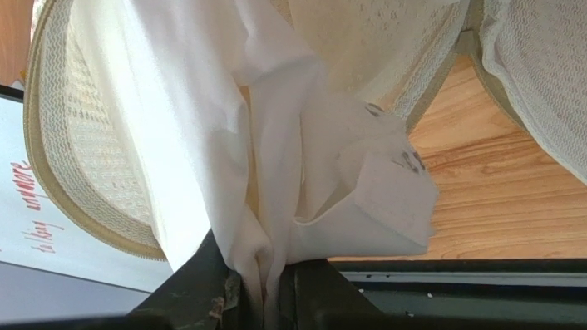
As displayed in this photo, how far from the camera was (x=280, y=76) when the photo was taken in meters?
0.101

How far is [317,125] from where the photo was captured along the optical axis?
0.105m

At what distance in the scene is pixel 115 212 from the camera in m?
0.168

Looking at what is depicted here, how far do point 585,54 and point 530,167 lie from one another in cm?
6.0

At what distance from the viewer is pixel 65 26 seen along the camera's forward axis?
0.427ft

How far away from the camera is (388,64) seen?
0.185m

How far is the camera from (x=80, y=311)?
0.812m

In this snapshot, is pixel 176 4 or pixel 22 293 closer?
pixel 176 4

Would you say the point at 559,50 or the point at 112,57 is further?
the point at 559,50

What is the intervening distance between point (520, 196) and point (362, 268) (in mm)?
167

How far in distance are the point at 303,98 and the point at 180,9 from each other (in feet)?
0.093

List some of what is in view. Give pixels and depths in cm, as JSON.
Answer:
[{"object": "bra", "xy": [263, 289], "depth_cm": 9.4}]

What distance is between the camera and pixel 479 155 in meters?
0.249

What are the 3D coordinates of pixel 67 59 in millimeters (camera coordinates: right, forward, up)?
(-59, 137, 28)

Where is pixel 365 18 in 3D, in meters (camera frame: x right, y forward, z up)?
(0.023, 0.176, 0.048)

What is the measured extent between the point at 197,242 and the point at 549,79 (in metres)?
0.155

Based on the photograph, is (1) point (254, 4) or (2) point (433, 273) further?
(2) point (433, 273)

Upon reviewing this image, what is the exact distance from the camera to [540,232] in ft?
0.834
